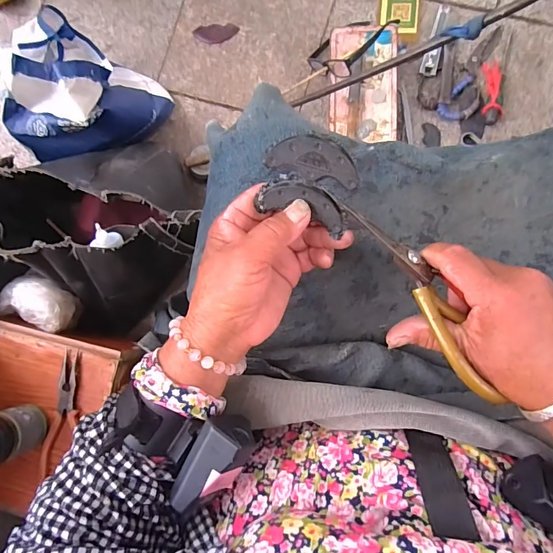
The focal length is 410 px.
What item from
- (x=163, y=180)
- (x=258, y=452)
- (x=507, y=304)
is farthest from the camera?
(x=163, y=180)

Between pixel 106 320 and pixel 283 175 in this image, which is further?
pixel 106 320

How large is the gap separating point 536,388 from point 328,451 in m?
0.136

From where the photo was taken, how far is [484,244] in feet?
1.076

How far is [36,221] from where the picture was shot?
639mm

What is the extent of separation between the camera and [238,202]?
280 millimetres

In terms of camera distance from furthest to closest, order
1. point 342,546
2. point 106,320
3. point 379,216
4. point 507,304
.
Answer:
point 106,320 > point 379,216 > point 507,304 > point 342,546

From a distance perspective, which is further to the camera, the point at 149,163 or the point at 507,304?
the point at 149,163

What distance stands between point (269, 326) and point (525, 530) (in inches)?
7.98

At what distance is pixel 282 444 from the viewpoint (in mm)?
309

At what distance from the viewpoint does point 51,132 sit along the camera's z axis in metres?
0.593

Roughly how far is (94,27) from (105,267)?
20.94 inches

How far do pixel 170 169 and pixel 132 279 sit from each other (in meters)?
0.198

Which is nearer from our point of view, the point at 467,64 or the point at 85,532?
the point at 85,532

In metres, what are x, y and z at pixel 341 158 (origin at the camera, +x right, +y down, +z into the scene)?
(0.040, -0.073, 0.254)

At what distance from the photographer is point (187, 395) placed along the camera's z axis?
0.263 meters

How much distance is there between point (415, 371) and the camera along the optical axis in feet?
1.071

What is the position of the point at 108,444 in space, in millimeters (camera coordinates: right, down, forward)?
(-96, 96, 234)

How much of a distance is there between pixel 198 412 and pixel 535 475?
0.719 ft

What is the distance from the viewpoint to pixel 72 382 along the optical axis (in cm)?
56.3

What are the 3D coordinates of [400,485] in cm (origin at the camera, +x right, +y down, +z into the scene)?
(7.7, 13.0, 25.5)

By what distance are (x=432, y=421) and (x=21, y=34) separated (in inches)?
31.08

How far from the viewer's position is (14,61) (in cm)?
56.6
